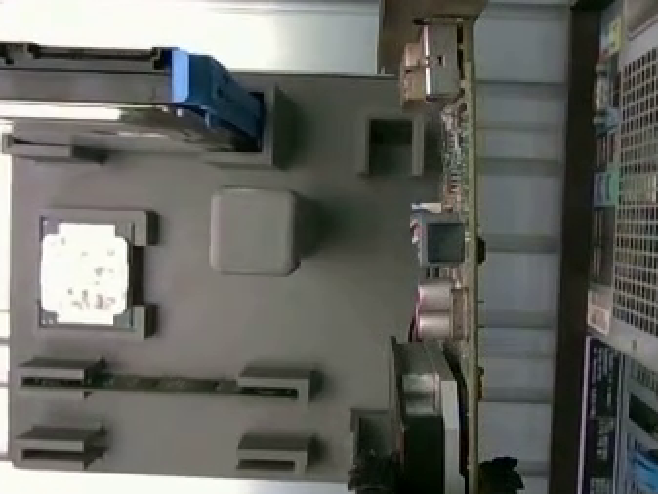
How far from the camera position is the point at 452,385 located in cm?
14.4

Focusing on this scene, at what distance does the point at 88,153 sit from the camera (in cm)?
38.6

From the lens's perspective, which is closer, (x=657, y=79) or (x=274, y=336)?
(x=657, y=79)

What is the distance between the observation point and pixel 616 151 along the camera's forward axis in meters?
0.339

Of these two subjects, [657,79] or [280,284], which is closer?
[657,79]

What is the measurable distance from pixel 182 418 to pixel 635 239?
0.244 meters

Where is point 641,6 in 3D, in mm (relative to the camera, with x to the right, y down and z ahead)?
(132, -102, 315)

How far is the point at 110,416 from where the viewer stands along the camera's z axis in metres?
0.410

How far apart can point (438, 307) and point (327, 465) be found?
267 mm

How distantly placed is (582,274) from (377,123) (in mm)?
127

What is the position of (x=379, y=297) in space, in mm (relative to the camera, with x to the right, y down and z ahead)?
(27, 26, 397)

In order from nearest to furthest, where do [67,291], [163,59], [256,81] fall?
[163,59] → [256,81] → [67,291]

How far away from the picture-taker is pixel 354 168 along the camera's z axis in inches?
15.56

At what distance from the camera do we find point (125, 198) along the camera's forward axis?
403mm

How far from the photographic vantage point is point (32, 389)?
38.6 cm

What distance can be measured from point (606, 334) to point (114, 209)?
24.8cm

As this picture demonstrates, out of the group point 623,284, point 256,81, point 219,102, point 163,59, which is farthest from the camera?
point 256,81

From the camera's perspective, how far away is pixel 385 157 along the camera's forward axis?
38.2 cm

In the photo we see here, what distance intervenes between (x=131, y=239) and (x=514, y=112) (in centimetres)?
20.4

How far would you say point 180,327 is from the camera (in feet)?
1.330

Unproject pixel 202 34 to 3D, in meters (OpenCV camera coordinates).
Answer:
(-0.065, -0.110, 0.403)

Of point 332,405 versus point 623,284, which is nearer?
point 623,284

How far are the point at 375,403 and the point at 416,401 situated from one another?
10.17 inches
